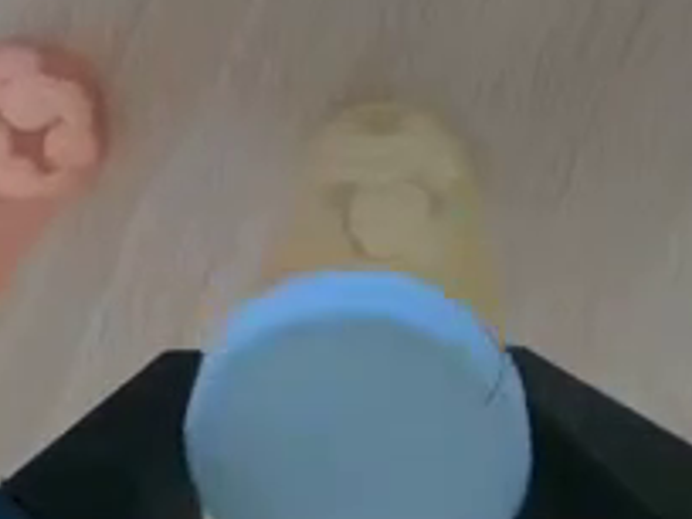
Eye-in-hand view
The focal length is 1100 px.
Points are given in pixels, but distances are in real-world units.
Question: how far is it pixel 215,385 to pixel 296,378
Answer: ~0.6 cm

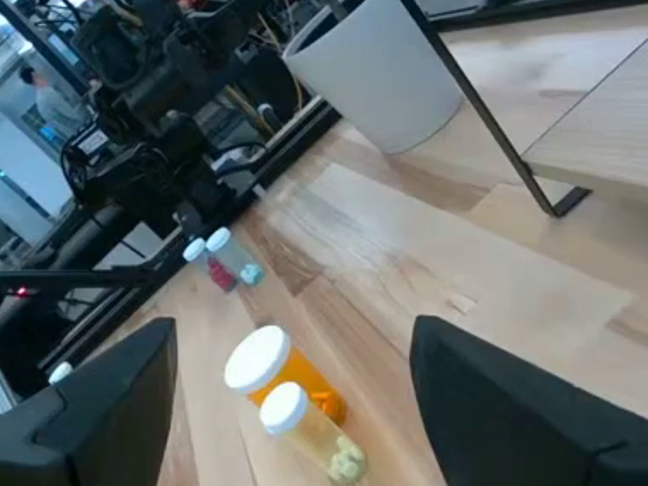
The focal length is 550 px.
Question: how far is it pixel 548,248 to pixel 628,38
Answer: ~21.2 cm

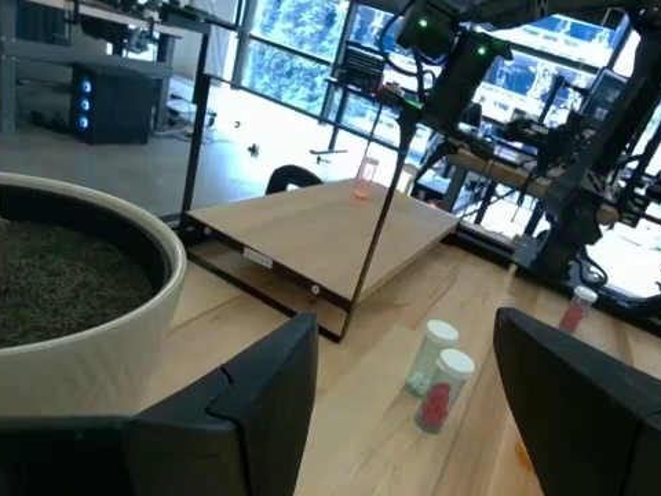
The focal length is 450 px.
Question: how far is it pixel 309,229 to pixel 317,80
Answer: ~399.5 cm

